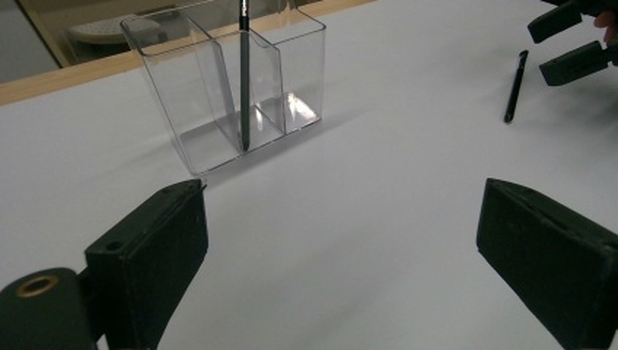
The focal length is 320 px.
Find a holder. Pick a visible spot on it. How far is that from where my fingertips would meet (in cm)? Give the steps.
Where the fingertips would meet: at (338, 192), depth ≈ 11.2 cm
Holder: at (190, 53), depth ≈ 18.3 cm
Ahead = object depth − fingertip depth = 18.3 − 11.2 = 7.1 cm
Right of the fingertips ≈ -8.0 cm
Down from the fingertips ≈ -7.7 cm
Total distance = √(ahead² + right² + down²) = √(7.1² + (-8.0)² + (-7.7)²) = 13.2 cm
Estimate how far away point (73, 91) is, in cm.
32.7
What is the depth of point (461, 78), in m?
0.342
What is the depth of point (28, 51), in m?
1.063
